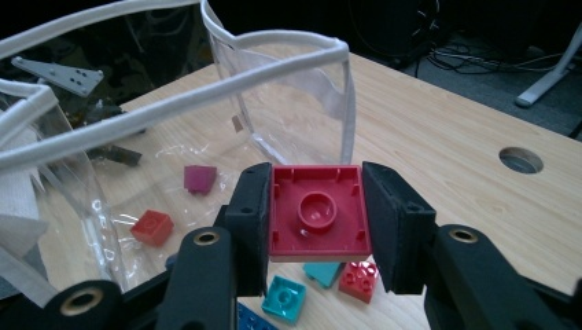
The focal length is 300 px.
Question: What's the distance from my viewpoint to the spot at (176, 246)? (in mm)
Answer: 335

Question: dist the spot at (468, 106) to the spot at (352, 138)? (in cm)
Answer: 33

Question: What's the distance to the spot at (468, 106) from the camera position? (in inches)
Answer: 18

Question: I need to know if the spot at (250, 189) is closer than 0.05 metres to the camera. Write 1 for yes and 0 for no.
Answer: 0

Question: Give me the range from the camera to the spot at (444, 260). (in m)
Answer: 0.06

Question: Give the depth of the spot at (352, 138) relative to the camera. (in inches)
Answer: 10

